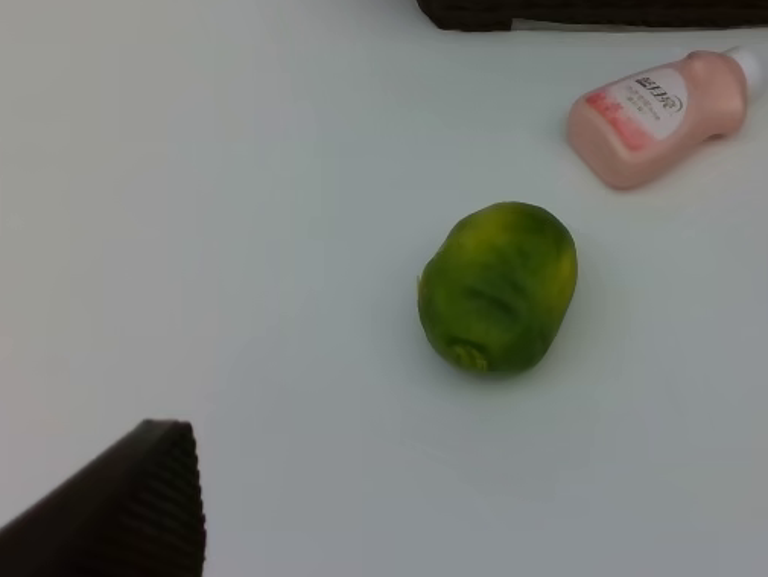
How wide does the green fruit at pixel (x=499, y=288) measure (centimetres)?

About 5.9 cm.

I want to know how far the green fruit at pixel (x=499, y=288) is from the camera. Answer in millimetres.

Looks like 357 mm.

